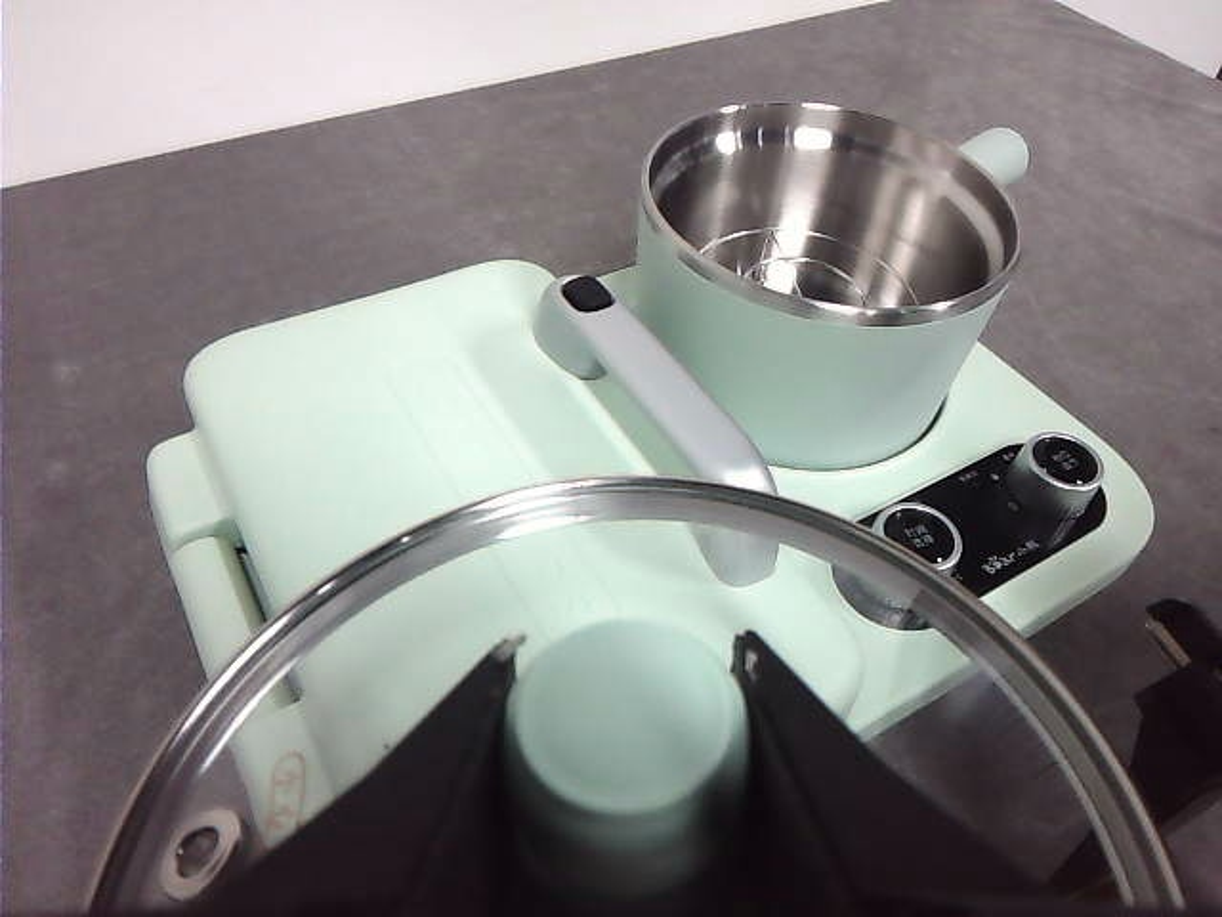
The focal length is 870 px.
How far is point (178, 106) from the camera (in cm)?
58.9
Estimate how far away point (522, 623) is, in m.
0.286
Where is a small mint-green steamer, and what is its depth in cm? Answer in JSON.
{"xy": [829, 249], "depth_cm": 43.0}
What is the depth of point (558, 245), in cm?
56.1
